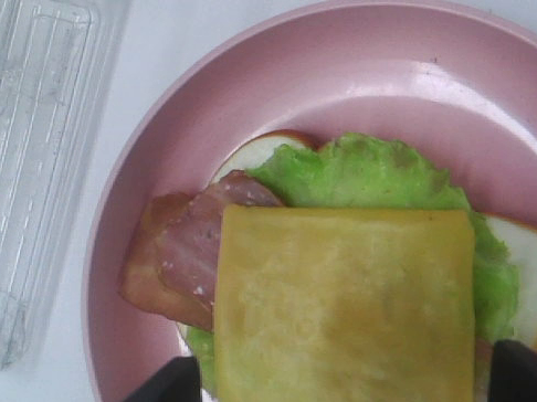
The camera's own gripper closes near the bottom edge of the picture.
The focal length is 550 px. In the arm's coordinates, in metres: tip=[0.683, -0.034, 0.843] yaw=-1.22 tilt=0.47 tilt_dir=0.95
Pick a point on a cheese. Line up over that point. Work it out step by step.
Cheese: at (346, 317)
Going straight down, the gripper lands at: (373, 354)
Offset right in the image ≈ -0.008 m
Offset up in the image ≈ 0.010 m
Image right, in the arm's axes = (cos(yaw), sin(yaw)) = (cos(-1.22), sin(-1.22)) = (0.344, -0.939)
Image up, in the arm's axes = (-sin(yaw), cos(yaw)) = (0.939, 0.344)
Move = offset right × image right + offset up × image up = -0.008 × (0.344, -0.939) + 0.010 × (0.939, 0.344) = (0.007, 0.011) m
Goal = tip + move = (0.683, -0.034) + (0.007, 0.011) = (0.690, -0.023) m
Distance to move = √(0.007² + 0.011²) = 0.013 m
Lined up before moving (within 0.02 m)? 0.013 < 0.02, so yes
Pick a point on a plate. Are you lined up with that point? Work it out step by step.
Plate: at (443, 77)
Going straight down, the gripper lands at: (373, 354)
Offset right in the image ≈ 0.018 m
Offset up in the image ≈ 0.092 m
Image right, in the arm's axes = (cos(yaw), sin(yaw)) = (cos(-1.22), sin(-1.22)) = (0.344, -0.939)
Image up, in the arm's axes = (-sin(yaw), cos(yaw)) = (0.939, 0.344)
Move = offset right × image right + offset up × image up = 0.018 × (0.344, -0.939) + 0.092 × (0.939, 0.344) = (0.093, 0.015) m
Goal = tip + move = (0.683, -0.034) + (0.093, 0.015) = (0.776, -0.019) m
Distance to move = √(0.093² + 0.015²) = 0.094 m
Lined up (within 0.02 m)? 0.094 ≥ 0.02, so no
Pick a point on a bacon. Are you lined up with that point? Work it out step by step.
Bacon: at (169, 275)
Going straight down, the gripper lands at: (373, 354)
Offset right in the image ≈ -0.077 m
Offset up in the image ≈ 0.022 m
Image right, in the arm's axes = (cos(yaw), sin(yaw)) = (cos(-1.22), sin(-1.22)) = (0.344, -0.939)
Image up, in the arm's axes = (-sin(yaw), cos(yaw)) = (0.939, 0.344)
Move = offset right × image right + offset up × image up = -0.077 × (0.344, -0.939) + 0.022 × (0.939, 0.344) = (-0.006, 0.080) m
Goal = tip + move = (0.683, -0.034) + (-0.006, 0.080) = (0.677, 0.046) m
Distance to move = √((-0.006)² + 0.080²) = 0.080 m
Lined up (within 0.02 m)? 0.080 ≥ 0.02, so no
